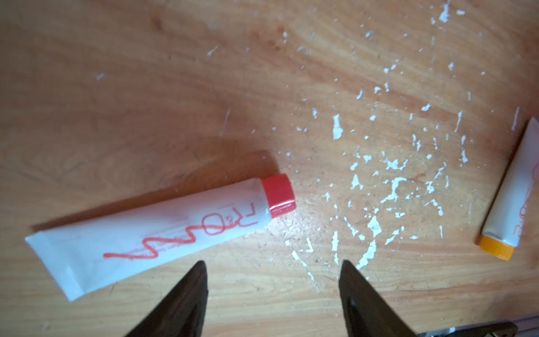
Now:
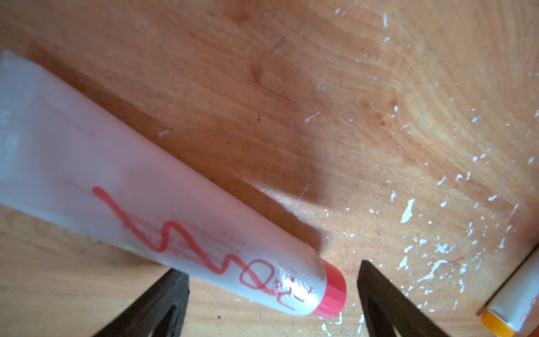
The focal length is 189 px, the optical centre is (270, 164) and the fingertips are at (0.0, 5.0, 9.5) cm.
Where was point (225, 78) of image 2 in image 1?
[135, 30]
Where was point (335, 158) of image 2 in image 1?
[245, 83]
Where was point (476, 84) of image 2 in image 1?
[354, 3]
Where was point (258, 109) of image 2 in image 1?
[167, 50]
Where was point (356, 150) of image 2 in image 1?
[262, 74]
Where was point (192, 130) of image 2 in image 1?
[120, 71]
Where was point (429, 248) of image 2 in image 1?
[378, 165]
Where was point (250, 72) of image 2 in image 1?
[152, 22]
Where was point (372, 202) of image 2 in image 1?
[295, 120]
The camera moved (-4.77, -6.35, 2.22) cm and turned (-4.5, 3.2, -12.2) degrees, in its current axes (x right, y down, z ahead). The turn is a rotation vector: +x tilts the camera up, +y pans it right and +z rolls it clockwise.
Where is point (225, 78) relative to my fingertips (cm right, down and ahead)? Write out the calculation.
Same point in image 1: (135, 30)
Lens distortion: small
Corrected for the turn = (135, 30) rotated by (4.5, -3.2, 12.2) degrees = (145, -30)
Parallax in y = -30 - 78 = -108 px
Pixels from centre = -30 - 164 = -194 px
Depth = (focal length * move down - pixels from centre * move ahead) / parallax = (189 * (-6.35) - (-194) * 2.22) / (-108) = (-1200.15 - (-430.68)) / (-108) = -769.47 / (-108) = 7.1 cm
Right of the camera ≈ -1.7 cm
Down from the camera ≈ -3.0 cm
From the fingertips = (right, down, depth) - fingertips = (-1.7, -3.0, 7.1) - (0.0, 5.0, 9.5) = (-1.7, -8.0, -2.4) cm
Between the fingers? no
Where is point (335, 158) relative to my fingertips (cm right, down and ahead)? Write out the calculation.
Same point in image 1: (245, 83)
Lens distortion: small
Corrected for the turn = (245, 83) rotated by (4.5, -3.2, 12.2) degrees = (253, 59)
Parallax in y = 59 - 158 = -99 px
Pixels from centre = 59 - 164 = -105 px
Depth = (focal length * move down - pixels from centre * move ahead) / parallax = (189 * (-6.35) - (-105) * 2.22) / (-99) = (-1200.15 - (-233.1)) / (-99) = -967.05 / (-99) = 9.8 cm
Right of the camera = (x - centre x) * depth / focal length = (335 - 270) * 9.8 / 189 = 3.4 cm
Down from the camera = (y - centre y) * depth / focal length = (158 - 164) * 9.8 / 189 = -0.3 cm
From the fingertips = (right, down, depth) - fingertips = (3.4, -0.3, 9.8) - (0.0, 5.0, 9.5) = (3.4, -5.3, 0.3) cm
Between the fingers? no
